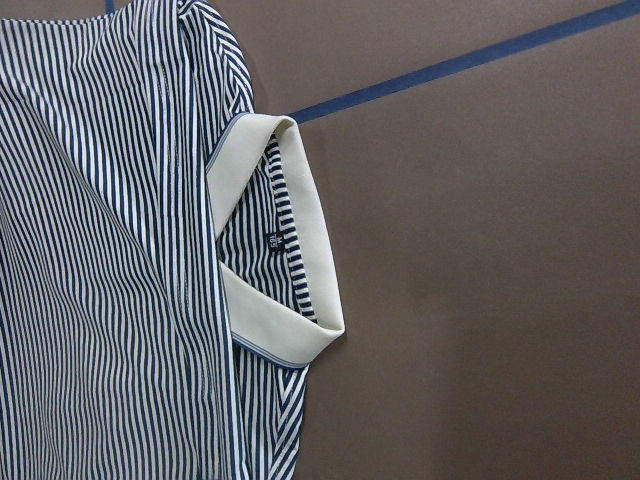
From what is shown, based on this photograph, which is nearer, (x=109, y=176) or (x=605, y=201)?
(x=605, y=201)

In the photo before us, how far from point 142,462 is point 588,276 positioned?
34.4cm

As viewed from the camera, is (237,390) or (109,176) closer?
(237,390)

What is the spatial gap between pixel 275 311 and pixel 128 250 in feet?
0.465

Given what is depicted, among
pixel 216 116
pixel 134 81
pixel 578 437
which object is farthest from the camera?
pixel 134 81

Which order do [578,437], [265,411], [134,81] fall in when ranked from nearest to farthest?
[578,437]
[265,411]
[134,81]

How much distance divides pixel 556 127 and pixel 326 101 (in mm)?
150

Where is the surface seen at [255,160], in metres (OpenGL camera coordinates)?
(-0.048, 0.057, -0.336)

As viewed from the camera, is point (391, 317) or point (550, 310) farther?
point (391, 317)

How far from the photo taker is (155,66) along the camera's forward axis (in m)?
0.379

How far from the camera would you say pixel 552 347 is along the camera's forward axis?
0.888 feet

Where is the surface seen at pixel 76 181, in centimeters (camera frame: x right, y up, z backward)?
(-21.2, 4.9, -40.1)

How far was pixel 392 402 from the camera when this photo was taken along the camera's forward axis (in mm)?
303

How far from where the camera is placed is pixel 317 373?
0.323 m

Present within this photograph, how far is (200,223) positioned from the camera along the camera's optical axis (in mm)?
344

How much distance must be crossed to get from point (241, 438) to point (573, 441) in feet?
0.689

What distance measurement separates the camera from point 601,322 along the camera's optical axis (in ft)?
0.861

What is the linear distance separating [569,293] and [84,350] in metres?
0.372

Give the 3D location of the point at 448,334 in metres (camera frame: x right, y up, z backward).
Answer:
(0.080, -0.061, -0.292)

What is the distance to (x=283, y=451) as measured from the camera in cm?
32.5

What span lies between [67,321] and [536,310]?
37.3 centimetres

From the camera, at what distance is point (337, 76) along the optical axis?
32.8cm

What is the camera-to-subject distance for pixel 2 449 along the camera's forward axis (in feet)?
1.386
